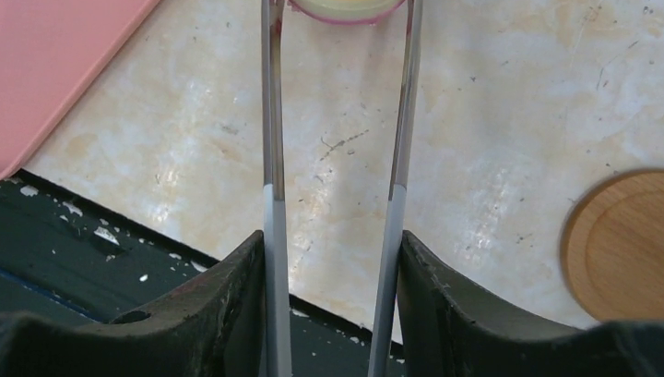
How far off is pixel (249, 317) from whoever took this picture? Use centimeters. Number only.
10.2
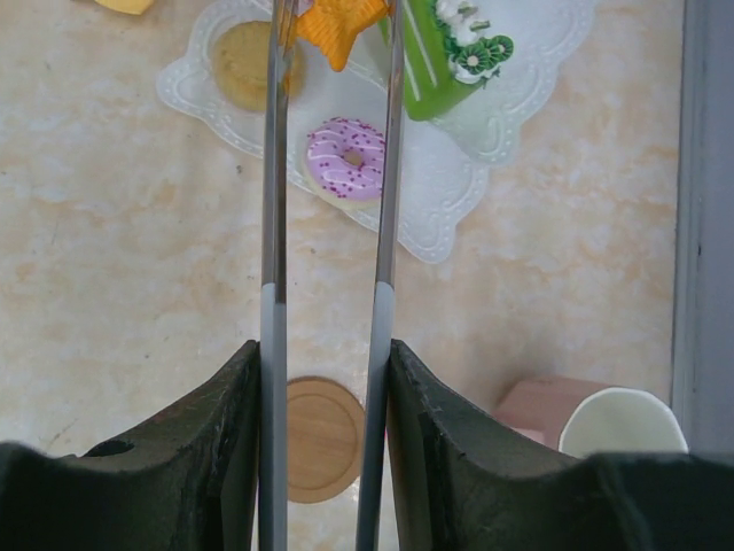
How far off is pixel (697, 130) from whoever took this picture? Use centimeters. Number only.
47.3
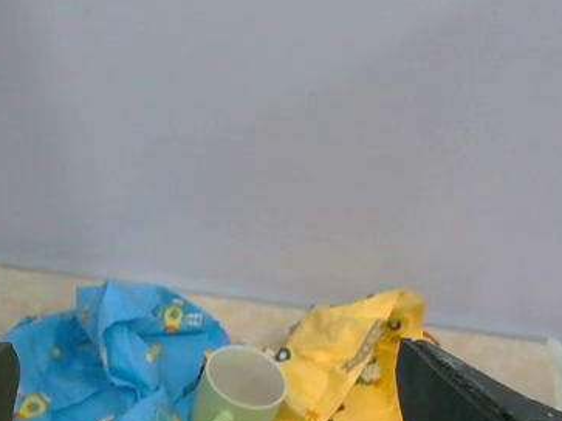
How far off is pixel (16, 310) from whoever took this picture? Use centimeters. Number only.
74.4
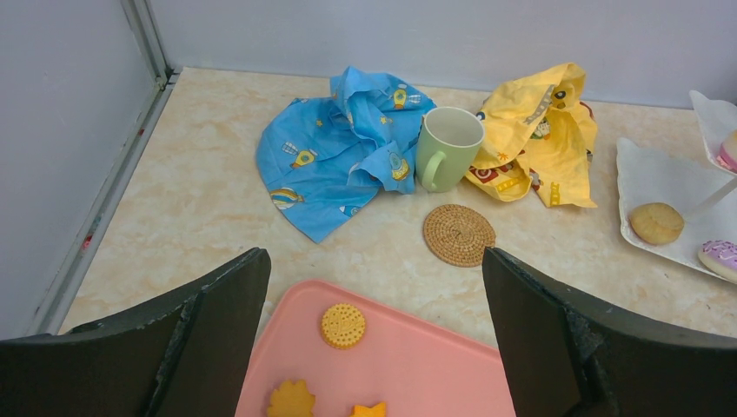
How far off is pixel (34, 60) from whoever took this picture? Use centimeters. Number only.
41.3
